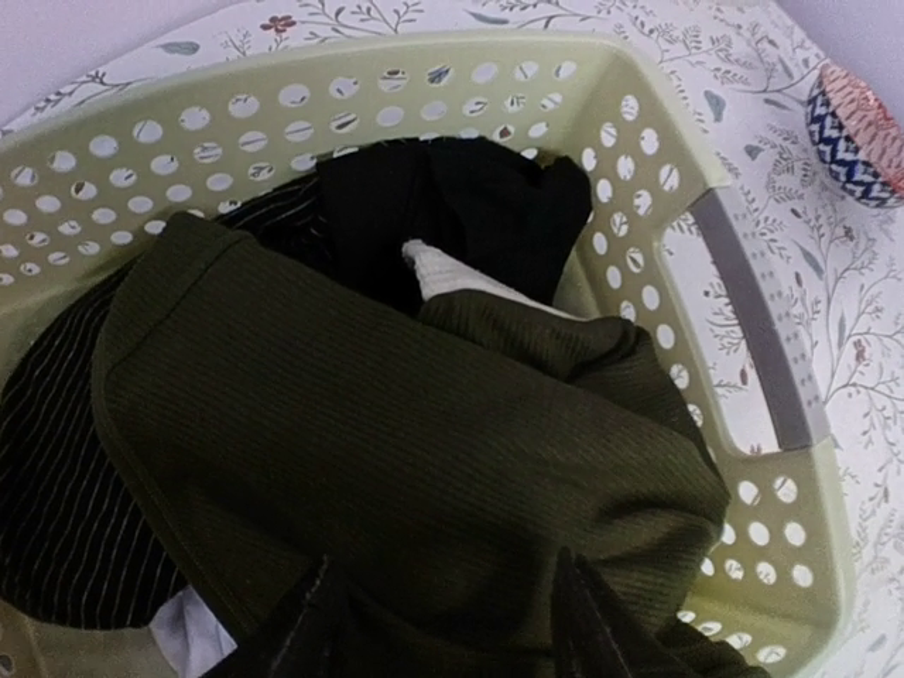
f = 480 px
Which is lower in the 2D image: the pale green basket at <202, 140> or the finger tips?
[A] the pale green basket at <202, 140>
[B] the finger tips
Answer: B
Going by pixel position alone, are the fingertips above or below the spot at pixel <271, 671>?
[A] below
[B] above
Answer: B
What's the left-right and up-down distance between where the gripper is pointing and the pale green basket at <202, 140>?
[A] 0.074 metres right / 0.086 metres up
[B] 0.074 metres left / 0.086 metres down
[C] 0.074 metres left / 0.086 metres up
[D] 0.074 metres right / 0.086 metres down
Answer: C
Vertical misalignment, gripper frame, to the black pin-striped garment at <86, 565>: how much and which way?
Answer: 0.020 metres down
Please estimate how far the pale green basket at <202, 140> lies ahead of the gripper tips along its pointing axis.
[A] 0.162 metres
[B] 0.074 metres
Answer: B
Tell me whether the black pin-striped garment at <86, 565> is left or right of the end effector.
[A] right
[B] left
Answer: B
